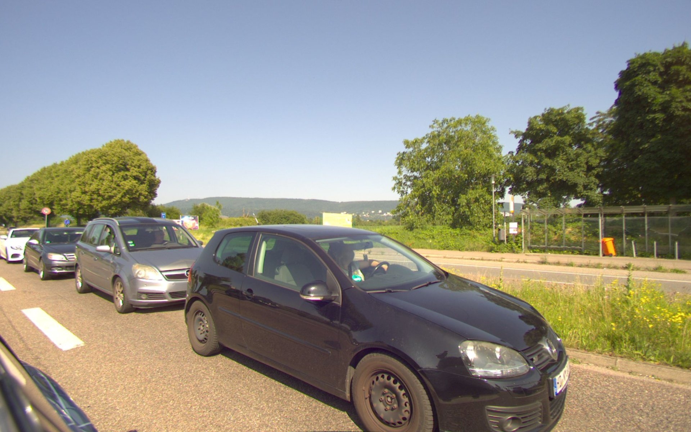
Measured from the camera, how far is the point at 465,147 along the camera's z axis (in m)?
27.5

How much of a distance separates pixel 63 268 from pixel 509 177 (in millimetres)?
27286

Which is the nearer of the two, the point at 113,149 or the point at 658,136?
the point at 658,136

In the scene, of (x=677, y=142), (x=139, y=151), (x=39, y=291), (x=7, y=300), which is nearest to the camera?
(x=7, y=300)

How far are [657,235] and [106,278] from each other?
27545 mm

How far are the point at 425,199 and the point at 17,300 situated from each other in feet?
84.4

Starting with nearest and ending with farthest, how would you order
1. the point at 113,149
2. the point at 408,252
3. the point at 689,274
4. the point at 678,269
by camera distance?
the point at 408,252 → the point at 689,274 → the point at 678,269 → the point at 113,149

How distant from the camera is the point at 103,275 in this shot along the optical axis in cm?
645

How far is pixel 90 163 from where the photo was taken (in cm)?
6106

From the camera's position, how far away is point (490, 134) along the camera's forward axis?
1098 inches

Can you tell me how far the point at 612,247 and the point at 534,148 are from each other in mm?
10057

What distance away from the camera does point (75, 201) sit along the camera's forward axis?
59.9 meters

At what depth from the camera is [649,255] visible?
60.5 feet

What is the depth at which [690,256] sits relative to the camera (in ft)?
57.6

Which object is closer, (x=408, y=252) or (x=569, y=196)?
(x=408, y=252)

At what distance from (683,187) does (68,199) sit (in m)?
81.5

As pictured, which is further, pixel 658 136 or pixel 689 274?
pixel 658 136

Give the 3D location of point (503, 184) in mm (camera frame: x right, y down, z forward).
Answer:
(14059, -2538, 30897)

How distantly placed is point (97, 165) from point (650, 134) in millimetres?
72346

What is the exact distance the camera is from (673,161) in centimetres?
2195

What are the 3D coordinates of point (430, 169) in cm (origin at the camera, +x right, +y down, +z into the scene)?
(746, -367, 2969)

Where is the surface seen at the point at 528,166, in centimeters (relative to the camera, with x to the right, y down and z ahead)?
(1381, -344, 2633)

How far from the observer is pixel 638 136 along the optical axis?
23.1 metres
